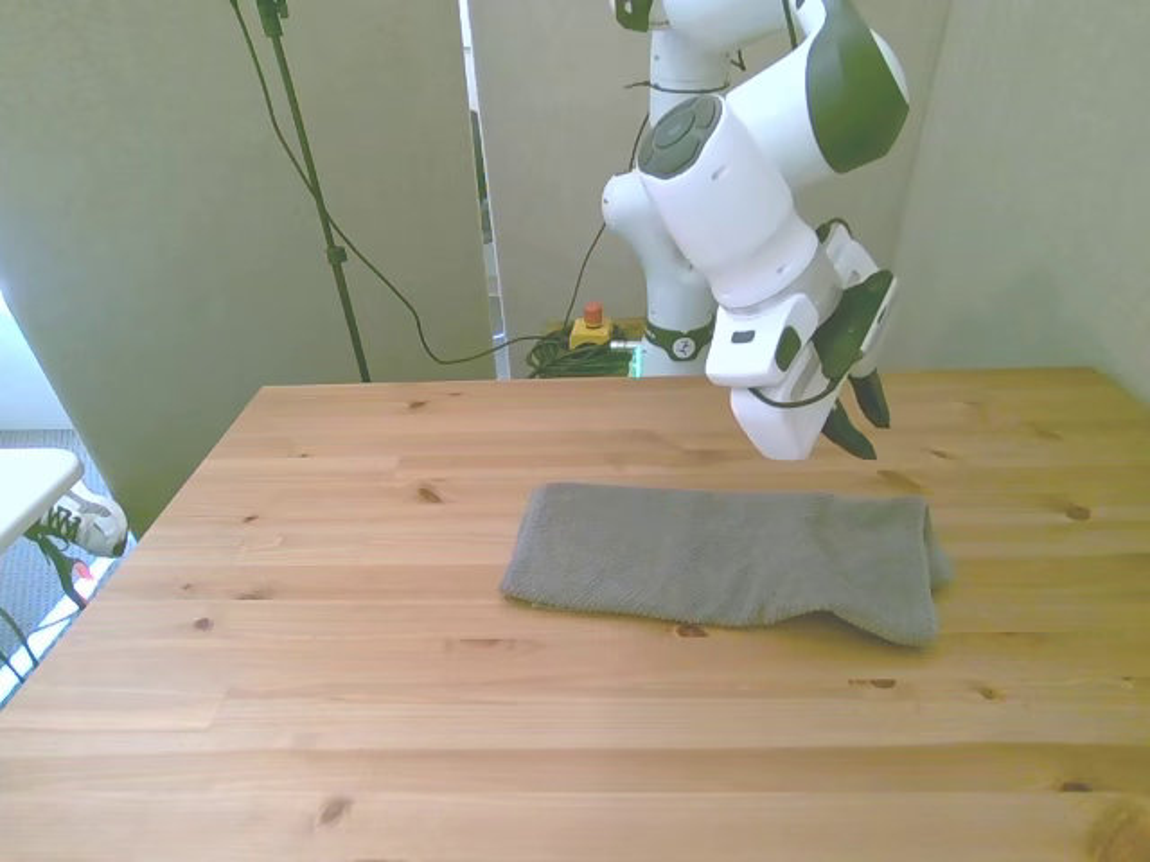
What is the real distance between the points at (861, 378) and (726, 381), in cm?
15.7
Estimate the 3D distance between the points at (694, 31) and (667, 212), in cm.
29.7
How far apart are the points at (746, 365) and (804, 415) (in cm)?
7.5
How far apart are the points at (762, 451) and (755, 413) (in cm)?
4.5
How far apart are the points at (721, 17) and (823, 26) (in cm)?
16.5
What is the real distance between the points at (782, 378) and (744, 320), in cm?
5.2
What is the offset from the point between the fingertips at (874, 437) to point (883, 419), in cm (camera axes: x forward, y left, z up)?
-0.2, -0.8, 1.7
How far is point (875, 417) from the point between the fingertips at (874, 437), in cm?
1.9
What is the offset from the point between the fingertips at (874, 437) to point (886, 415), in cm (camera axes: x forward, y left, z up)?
-0.9, -0.8, 2.0
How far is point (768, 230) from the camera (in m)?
0.490
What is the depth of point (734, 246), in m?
0.493
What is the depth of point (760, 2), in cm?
62.0
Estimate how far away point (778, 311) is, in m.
0.520
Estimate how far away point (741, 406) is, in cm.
55.1
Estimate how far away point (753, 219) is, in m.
0.483
